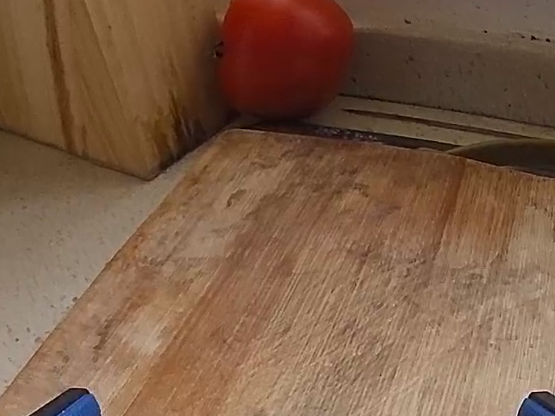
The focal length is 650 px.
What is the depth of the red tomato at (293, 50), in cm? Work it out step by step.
Real span ≈ 7.1 cm
Endpoints: (218, 47), (352, 53)
Span in pixels = sqrt((352 - 218)^2 + (53 - 47)^2) = 134 px
Depth = focal length * real span / span in pixels = 650 * 7.1 / 134 = 34.4 cm
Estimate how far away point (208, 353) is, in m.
0.19
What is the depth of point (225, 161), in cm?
28.6
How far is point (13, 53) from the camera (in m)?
0.33
